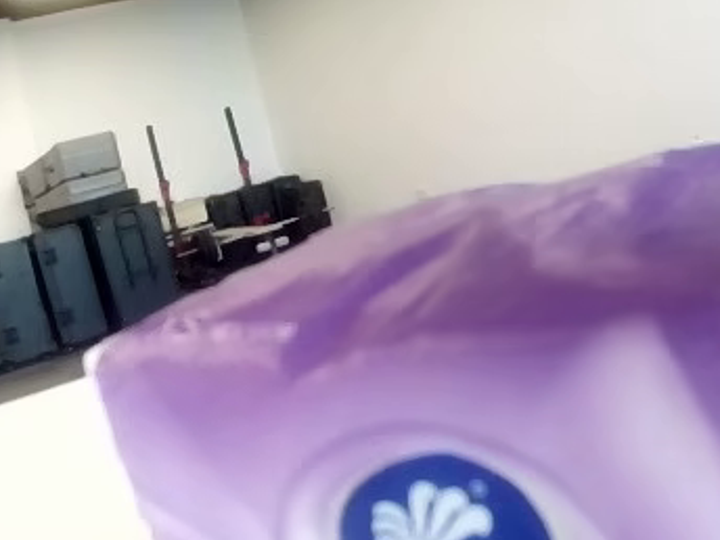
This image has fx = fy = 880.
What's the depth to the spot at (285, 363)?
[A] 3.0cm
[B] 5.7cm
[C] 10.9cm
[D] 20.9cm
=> C
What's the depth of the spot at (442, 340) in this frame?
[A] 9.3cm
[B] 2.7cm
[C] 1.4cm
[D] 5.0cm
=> A
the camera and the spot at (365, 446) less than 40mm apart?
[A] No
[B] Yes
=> A
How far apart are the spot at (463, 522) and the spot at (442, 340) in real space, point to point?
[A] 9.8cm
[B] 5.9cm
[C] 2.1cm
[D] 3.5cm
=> C
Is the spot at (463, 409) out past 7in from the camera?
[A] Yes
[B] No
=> B
